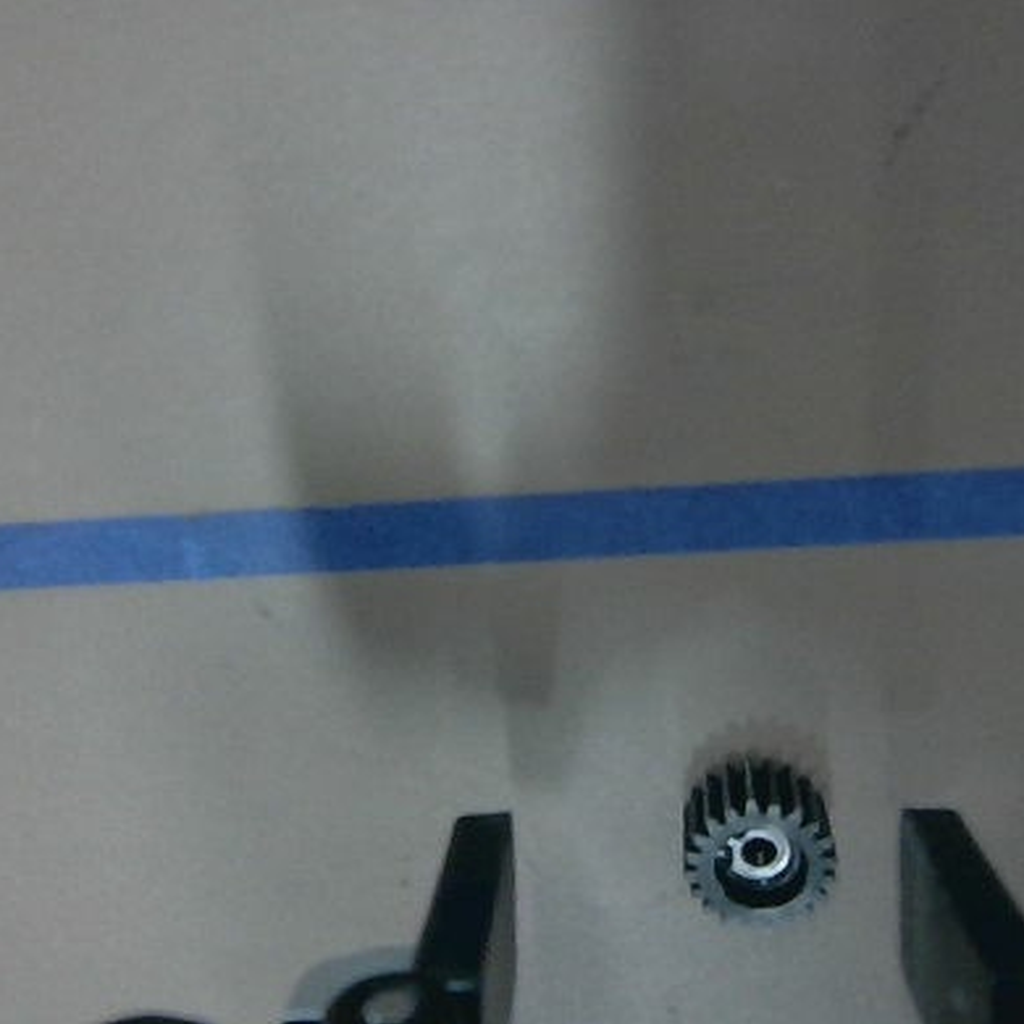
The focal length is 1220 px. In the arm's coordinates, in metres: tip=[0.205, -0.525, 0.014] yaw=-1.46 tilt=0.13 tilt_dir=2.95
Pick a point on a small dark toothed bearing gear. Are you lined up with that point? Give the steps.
Small dark toothed bearing gear: at (757, 831)
Going straight down, the gripper lands at: (702, 827)
Gap right in the image ≈ 0.008 m
Gap up in the image ≈ -0.001 m
Image right, in the arm's axes = (cos(yaw), sin(yaw)) = (cos(-1.46), sin(-1.46)) = (0.111, -0.994)
Image up, in the arm's axes = (-sin(yaw), cos(yaw)) = (0.994, 0.111)
Move = gap right × image right + gap up × image up = 0.008 × (0.111, -0.994) + (-0.001) × (0.994, 0.111) = (0.000, -0.008) m
Target = tip + move = (0.205, -0.525) + (0.000, -0.008) = (0.205, -0.533) m
Distance to move = √(0.000² + (-0.008)²) = 0.008 m
Lined up (within 0.02 m)? 0.008 < 0.02, so yes
